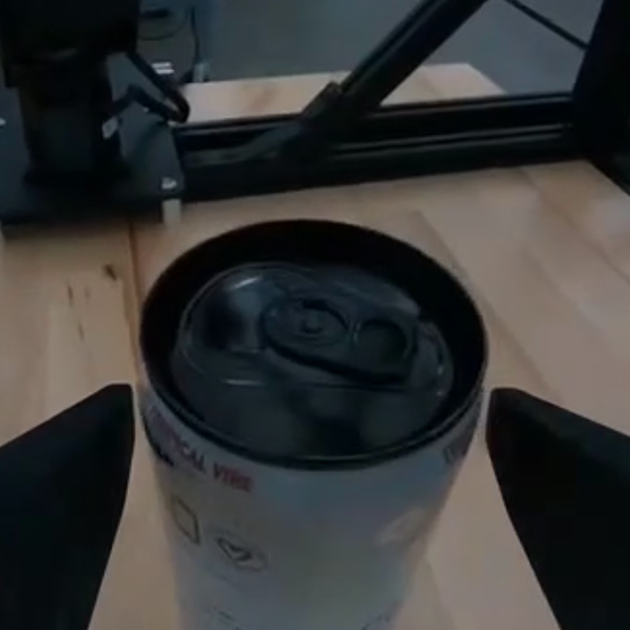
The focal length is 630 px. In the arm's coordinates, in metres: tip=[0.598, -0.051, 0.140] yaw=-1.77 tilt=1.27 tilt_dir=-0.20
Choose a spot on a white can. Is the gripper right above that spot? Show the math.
White can: at (314, 441)
Spot straight below the gripper: (328, 422)
Offset right in the image: about -0.004 m
Offset up in the image: about -0.019 m
Image right, in the arm's axes = (cos(yaw), sin(yaw)) = (cos(-1.77), sin(-1.77)) = (-0.198, -0.980)
Image up, in the arm's axes = (-sin(yaw), cos(yaw)) = (0.980, -0.198)
Move = offset right * image right + offset up * image up = -0.004 * (-0.198, -0.980) + (-0.019) * (0.980, -0.198) = (-0.018, 0.008) m
Goal = tip + move = (0.598, -0.051) + (-0.018, 0.008) = (0.580, -0.043) m
Length of the move = sqrt((-0.018)^2 + 0.008^2) = 0.01970 m
Lined up (within 0.02 m)? 0.01970 < 0.02, so yes
